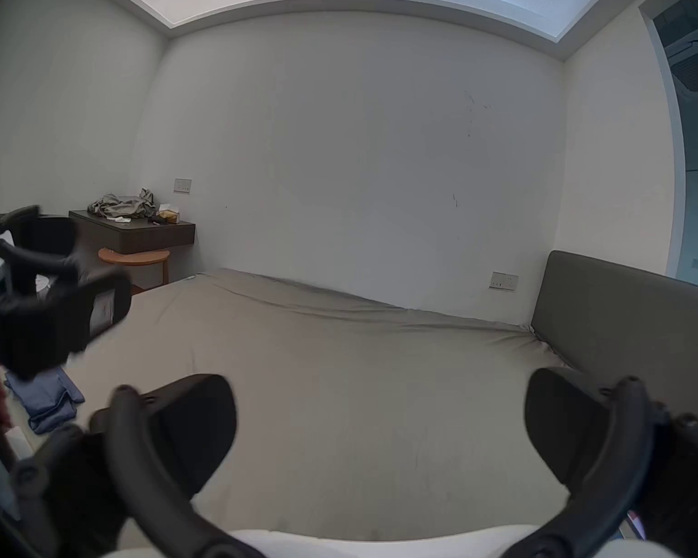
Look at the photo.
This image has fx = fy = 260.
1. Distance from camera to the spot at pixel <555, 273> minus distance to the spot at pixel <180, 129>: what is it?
Approx. -33 cm.
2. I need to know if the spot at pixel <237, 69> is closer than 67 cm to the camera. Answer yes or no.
No.
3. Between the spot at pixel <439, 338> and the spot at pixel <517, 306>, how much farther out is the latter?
Approx. 24 cm.
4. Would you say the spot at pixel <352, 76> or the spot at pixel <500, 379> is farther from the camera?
The spot at pixel <352, 76>.
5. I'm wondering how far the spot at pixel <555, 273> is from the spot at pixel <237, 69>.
Approx. 240 cm.
